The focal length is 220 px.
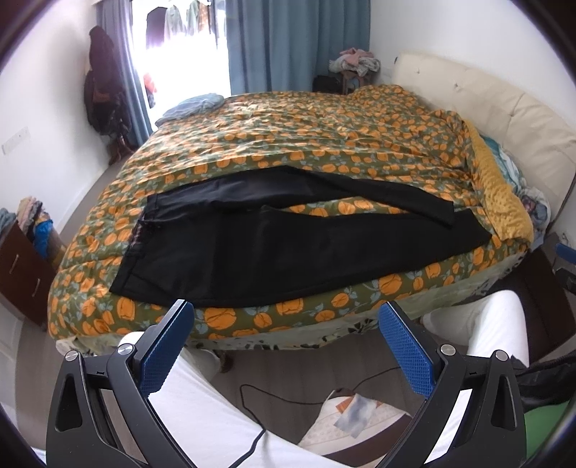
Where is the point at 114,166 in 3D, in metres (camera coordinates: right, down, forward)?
(-2.022, -0.845, 1.950)

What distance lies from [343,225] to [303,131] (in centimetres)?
63.2

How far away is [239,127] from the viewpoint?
37.57 inches

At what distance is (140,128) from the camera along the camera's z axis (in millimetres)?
2077

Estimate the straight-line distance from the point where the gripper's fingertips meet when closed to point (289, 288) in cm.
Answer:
23.7

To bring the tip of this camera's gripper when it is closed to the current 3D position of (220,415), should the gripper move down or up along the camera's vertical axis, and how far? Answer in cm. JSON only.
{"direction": "down", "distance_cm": 18.1}

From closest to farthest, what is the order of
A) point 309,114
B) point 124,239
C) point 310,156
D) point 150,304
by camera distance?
point 150,304 → point 124,239 → point 310,156 → point 309,114

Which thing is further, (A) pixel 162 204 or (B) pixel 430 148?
(B) pixel 430 148

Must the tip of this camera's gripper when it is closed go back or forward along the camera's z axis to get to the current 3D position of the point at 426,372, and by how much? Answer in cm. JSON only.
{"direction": "back", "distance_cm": 7.4}

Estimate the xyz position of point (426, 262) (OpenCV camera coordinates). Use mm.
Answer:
(296, 50, 394)

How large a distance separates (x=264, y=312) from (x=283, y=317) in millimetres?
34

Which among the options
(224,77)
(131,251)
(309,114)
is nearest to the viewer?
(131,251)

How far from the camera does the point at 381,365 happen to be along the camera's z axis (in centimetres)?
65.2

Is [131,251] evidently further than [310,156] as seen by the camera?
No

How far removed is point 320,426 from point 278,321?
0.188 metres

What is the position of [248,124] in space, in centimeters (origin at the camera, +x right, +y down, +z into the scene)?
(-17.6, -55.1, 96.9)

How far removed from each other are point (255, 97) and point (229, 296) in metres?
1.611

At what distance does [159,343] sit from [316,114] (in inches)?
51.73

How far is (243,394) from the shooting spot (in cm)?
60.2

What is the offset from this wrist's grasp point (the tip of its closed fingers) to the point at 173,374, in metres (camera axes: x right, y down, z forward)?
(-0.148, 0.146, 0.097)

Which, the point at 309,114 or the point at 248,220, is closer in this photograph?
the point at 248,220

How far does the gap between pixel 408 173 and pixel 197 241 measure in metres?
0.683

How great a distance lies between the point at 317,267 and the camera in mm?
388

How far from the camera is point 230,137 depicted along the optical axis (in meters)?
0.858

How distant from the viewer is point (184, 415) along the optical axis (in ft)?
0.560

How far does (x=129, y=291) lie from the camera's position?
340mm

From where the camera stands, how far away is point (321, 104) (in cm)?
127.0
